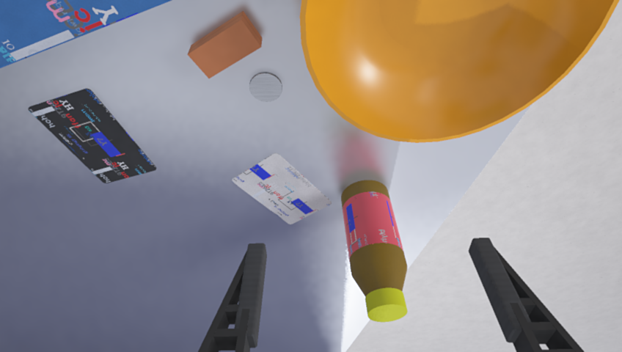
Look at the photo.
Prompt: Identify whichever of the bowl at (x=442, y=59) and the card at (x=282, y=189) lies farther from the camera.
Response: the card

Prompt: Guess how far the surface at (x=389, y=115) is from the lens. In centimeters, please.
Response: about 26.0 centimeters

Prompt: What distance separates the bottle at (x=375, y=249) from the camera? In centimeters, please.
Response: about 29.3 centimeters

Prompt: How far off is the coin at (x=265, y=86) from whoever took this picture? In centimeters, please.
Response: about 26.9 centimeters

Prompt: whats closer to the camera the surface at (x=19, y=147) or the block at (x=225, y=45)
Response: the block at (x=225, y=45)

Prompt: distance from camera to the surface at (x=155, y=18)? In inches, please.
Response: about 9.2 inches

